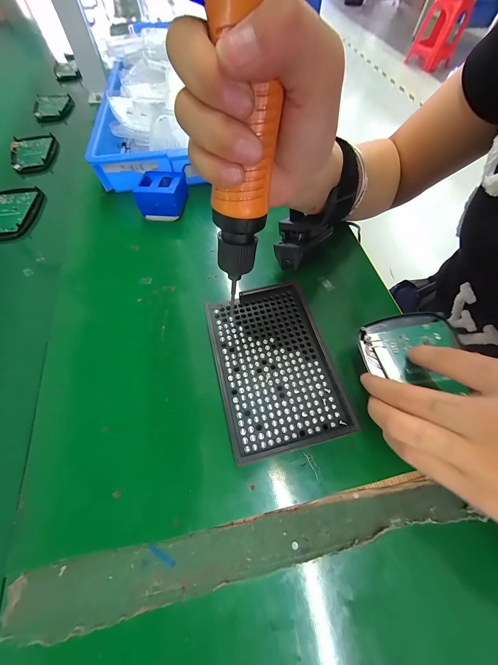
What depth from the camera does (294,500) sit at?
16.6 cm

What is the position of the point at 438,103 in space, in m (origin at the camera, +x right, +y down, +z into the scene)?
(0.179, -0.217, 0.224)

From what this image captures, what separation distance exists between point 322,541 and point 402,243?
1.449 metres

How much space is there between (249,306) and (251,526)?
16.7 cm

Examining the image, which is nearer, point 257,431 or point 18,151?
point 257,431

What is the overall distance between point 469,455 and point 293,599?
13.4 centimetres

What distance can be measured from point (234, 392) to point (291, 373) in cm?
4.9

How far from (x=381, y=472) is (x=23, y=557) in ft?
0.804

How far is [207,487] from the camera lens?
0.562ft

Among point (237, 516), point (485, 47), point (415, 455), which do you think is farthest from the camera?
point (485, 47)

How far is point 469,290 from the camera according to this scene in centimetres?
22.0

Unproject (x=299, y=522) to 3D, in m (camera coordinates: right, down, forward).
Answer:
(0.034, 0.129, 0.160)

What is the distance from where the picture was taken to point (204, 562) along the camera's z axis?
0.498 ft

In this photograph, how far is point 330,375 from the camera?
19.1 cm

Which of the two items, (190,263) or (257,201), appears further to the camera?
(190,263)

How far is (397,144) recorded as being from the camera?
254mm

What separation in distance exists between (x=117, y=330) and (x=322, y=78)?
0.230 meters

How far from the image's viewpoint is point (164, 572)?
0.151 metres

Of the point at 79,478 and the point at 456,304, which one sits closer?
the point at 79,478

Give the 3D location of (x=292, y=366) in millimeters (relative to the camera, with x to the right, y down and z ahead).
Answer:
(36, 28, 195)

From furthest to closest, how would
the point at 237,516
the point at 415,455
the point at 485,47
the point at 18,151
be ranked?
the point at 18,151 > the point at 485,47 > the point at 237,516 > the point at 415,455

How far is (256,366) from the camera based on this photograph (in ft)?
0.643

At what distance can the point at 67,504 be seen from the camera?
164 millimetres
